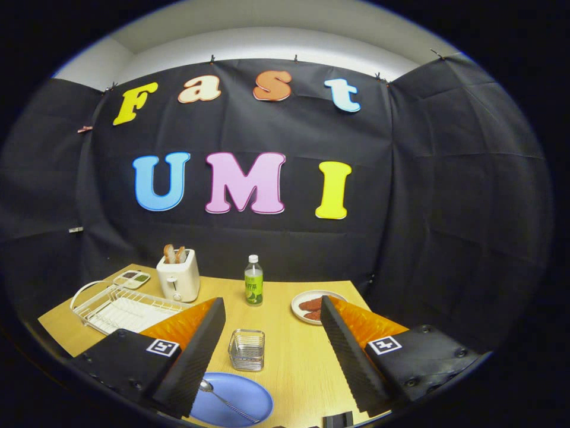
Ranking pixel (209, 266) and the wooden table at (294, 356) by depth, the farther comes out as pixel (209, 266).
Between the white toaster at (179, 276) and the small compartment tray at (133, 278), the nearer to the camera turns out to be the white toaster.
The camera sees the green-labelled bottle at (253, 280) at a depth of 22.2 in.
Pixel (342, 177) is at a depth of 33.9 in.
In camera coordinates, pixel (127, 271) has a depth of 25.5 in.
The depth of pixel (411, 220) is 32.0 in.
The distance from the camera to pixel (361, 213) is 35.5 in.
